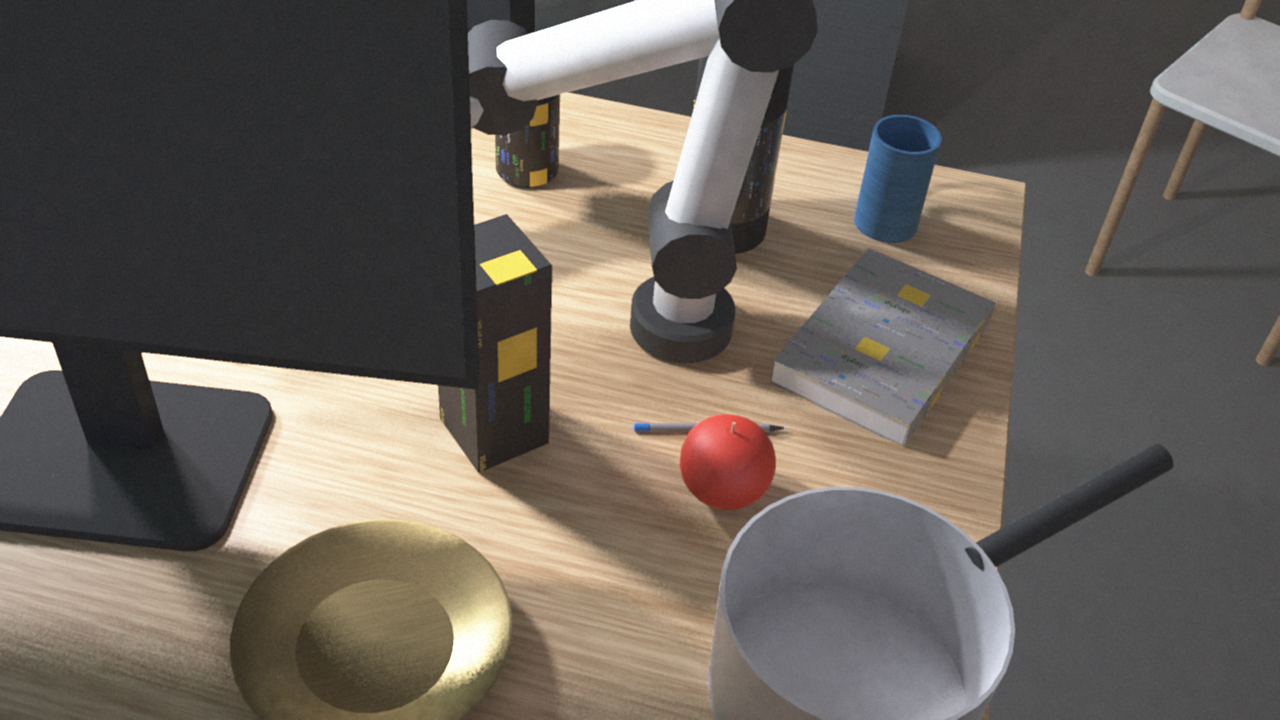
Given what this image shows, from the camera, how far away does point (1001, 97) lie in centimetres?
324.0

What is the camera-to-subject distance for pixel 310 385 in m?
1.152

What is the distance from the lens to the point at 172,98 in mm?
815

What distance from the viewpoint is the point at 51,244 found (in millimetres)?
911

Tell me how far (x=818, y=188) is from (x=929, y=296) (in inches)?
8.68

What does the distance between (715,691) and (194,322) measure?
1.517ft

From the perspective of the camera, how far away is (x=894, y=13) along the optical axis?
2680mm

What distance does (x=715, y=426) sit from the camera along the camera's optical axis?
3.443 ft

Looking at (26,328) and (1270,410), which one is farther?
(1270,410)

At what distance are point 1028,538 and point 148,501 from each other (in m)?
0.677

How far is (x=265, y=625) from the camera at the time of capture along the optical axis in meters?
0.956

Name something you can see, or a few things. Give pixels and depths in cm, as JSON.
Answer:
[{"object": "plate", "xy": [372, 627], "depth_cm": 97.3}, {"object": "box", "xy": [506, 351], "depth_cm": 101.2}]

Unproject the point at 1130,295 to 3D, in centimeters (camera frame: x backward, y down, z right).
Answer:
(-272.2, -13.5, 102.6)

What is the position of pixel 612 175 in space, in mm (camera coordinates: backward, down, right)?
(-1401, -199, -30)

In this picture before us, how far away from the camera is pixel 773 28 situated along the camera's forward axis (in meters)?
0.966

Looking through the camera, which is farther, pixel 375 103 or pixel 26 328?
pixel 26 328

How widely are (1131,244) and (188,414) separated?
2291 millimetres

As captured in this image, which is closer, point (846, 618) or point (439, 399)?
point (846, 618)
